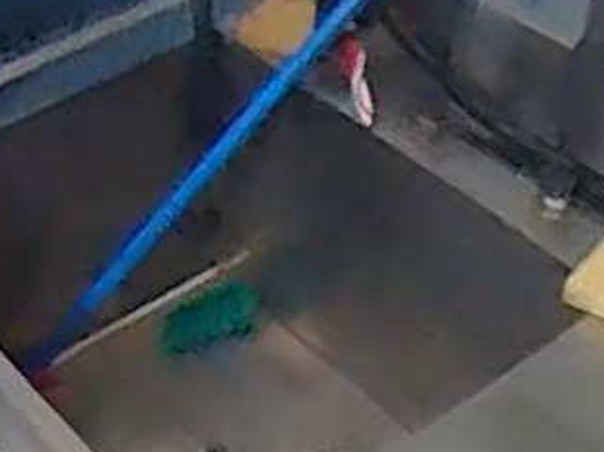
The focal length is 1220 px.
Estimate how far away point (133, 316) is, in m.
1.433
